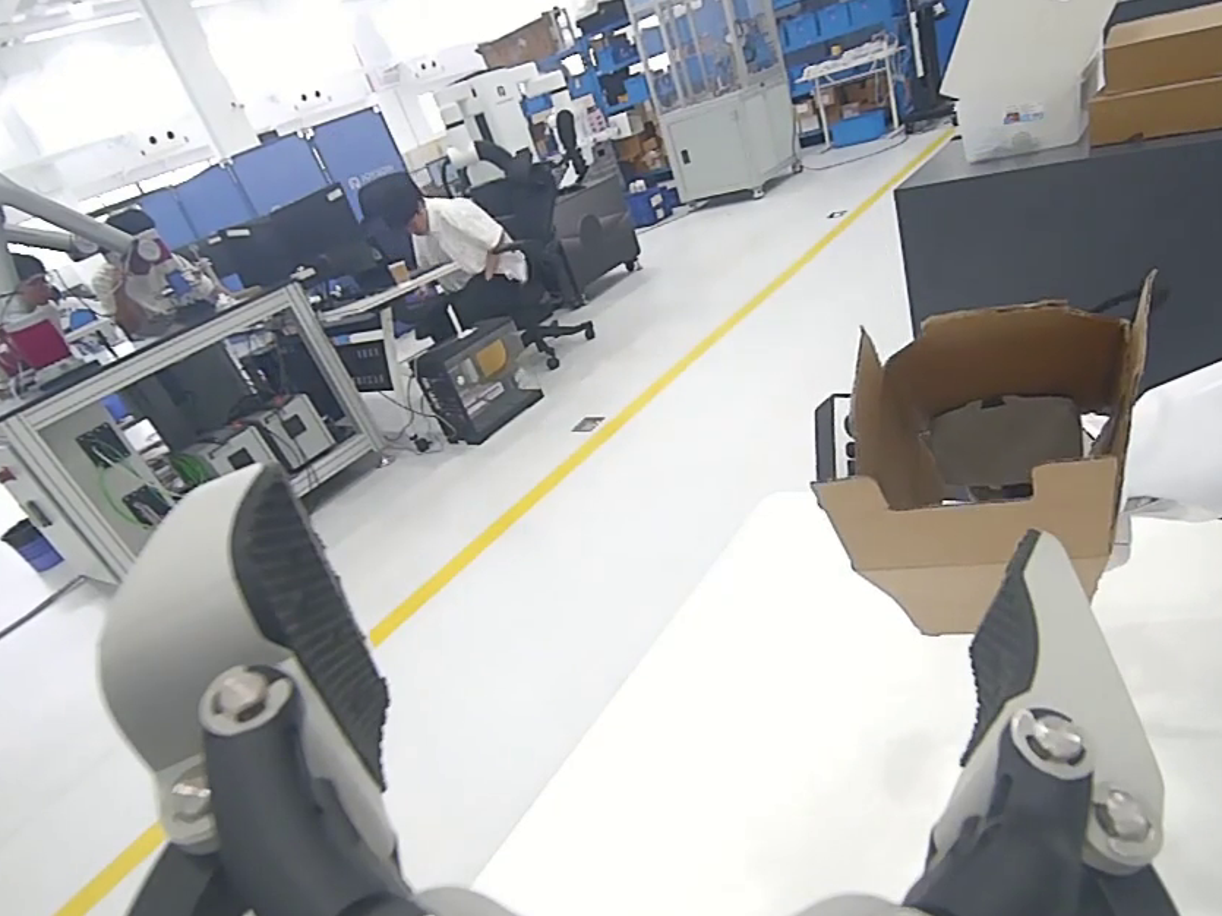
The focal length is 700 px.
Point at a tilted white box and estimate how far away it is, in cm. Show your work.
Position in the image: (1041, 25)
Edge pixels: (968, 7), (1103, 51)
Size in the image = √((1103 − 968)² + (51 − 7)²) = 142 px
True size ≈ 20.9 cm
Depth = focal length × true size / size in the image = 700 × 20.9 / 142 = 103.0 cm
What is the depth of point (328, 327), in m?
3.167
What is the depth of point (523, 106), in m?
4.751
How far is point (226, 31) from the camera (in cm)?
702.0
